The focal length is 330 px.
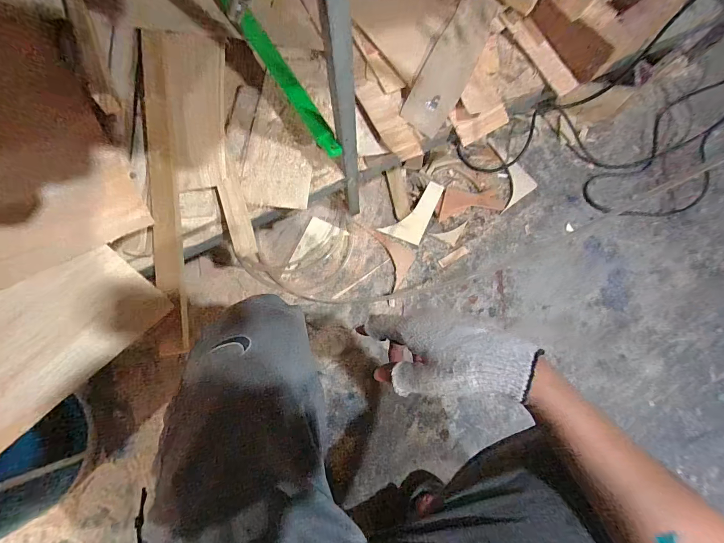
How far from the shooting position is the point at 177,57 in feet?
1.774

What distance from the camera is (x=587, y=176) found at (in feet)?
2.496

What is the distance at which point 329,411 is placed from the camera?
2.082ft

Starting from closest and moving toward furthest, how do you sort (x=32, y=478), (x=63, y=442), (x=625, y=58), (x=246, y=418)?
1. (x=246, y=418)
2. (x=32, y=478)
3. (x=63, y=442)
4. (x=625, y=58)

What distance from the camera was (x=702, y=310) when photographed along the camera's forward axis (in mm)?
633

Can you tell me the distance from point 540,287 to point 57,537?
3.288ft

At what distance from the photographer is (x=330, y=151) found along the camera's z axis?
0.486 metres

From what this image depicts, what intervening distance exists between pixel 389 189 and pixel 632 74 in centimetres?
56.5

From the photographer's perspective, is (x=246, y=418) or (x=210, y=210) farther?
(x=210, y=210)

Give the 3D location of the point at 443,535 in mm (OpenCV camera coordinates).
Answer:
(86, 277, 348)

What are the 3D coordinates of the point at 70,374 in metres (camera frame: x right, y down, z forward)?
(-0.327, 0.115, 0.373)

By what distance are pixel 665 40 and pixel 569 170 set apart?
0.982ft

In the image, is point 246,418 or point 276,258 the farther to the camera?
point 276,258

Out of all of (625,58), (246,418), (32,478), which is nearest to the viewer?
(246,418)

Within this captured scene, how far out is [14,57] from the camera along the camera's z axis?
460 mm

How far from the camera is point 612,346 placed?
0.650 meters

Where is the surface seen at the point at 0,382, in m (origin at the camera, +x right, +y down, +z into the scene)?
(-0.379, 0.117, 0.349)

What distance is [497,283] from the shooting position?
68.9cm

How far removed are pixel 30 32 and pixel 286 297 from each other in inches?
21.74

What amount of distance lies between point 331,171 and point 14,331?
44.8 cm

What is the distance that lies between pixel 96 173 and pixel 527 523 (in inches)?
25.52

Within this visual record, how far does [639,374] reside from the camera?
2.065ft
